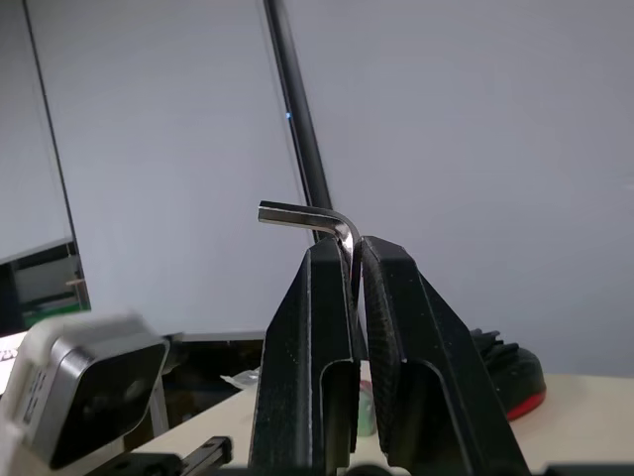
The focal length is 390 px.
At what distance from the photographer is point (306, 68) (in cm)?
91.2

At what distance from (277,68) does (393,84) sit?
0.307 m

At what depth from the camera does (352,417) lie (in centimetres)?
6.5

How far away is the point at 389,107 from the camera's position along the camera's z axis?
0.831 m

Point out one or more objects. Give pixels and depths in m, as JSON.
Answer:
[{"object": "loose hex key", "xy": [306, 216], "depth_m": 0.102}]

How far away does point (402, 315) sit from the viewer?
0.215 ft

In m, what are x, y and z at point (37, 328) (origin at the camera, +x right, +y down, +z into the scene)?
(-0.087, 0.029, 0.122)

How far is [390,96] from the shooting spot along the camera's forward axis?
0.827 m

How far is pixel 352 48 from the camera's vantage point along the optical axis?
2.791ft

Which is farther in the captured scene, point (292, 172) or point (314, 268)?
point (292, 172)

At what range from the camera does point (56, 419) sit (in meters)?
0.113

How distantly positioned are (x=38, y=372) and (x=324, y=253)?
0.317ft

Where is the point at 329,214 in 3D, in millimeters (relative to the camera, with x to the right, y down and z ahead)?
(4, -6, 104)

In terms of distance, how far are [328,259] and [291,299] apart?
0.039ft

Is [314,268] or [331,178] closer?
[314,268]

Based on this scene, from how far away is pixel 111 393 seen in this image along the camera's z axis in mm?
125

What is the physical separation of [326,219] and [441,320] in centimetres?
4.6

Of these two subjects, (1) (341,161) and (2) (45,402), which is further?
(1) (341,161)
